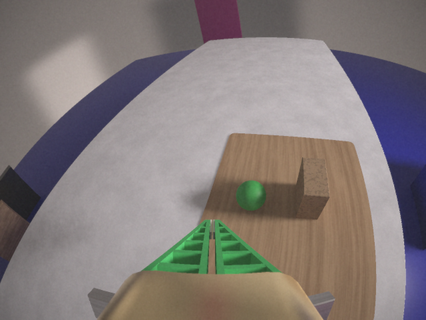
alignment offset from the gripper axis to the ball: Right by 5.0 centimeters; up by 0.6 centimeters
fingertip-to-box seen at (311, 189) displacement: Right by 11.8 centimeters; up by 1.8 centimeters; forward by 5.2 centimeters
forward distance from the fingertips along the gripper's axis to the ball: 8.9 centimeters
